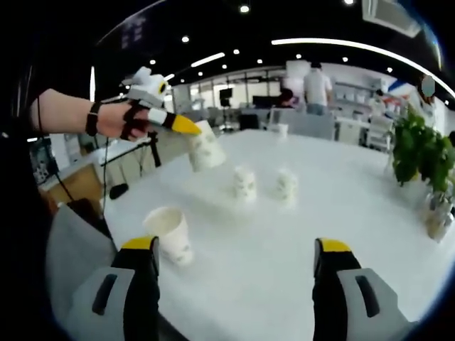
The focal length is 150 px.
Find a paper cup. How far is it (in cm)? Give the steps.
Pixel: (206, 154)
Edges: (188, 151), (217, 140)
Size in the image = √((217 − 188)² + (151 − 140)²) = 31 px
True size ≈ 5.4 cm
Distance = focal length × true size ÷ size in the image = 150 × 5.4 ÷ 31 = 26.1 cm
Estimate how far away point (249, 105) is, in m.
5.143
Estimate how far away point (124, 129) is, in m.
0.245
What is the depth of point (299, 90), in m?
2.722
